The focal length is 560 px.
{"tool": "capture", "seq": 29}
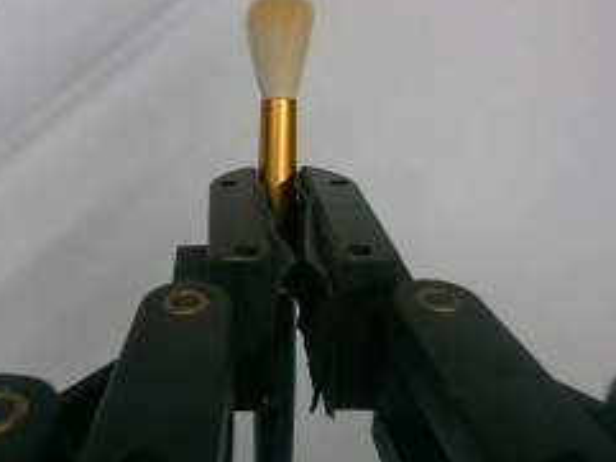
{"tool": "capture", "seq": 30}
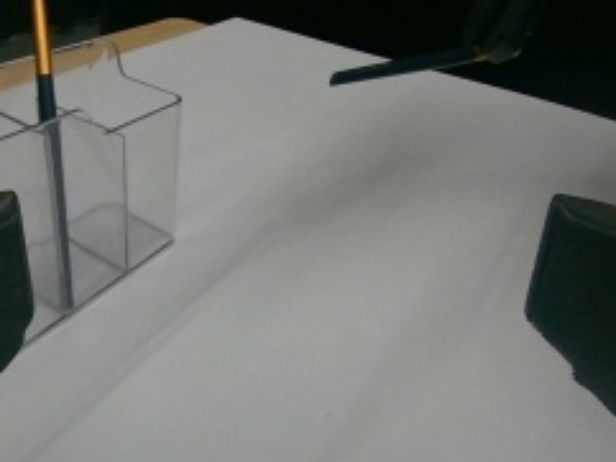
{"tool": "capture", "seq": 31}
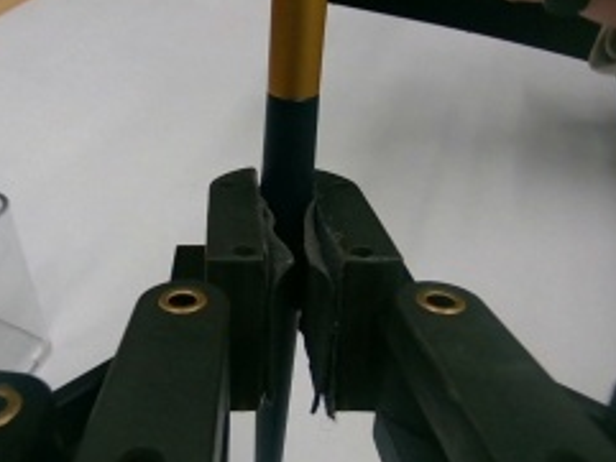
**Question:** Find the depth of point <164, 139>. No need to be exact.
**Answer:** 14 inches

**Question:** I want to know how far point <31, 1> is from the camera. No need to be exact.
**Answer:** 19 inches

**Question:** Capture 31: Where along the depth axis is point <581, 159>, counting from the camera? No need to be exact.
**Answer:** 16 inches

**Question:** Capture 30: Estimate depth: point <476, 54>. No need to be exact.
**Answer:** 12 inches

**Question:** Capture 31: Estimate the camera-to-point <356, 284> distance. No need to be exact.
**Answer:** 3 inches

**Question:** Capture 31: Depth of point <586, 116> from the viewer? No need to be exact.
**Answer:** 17 inches

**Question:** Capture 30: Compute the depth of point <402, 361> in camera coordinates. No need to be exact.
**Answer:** 11 inches

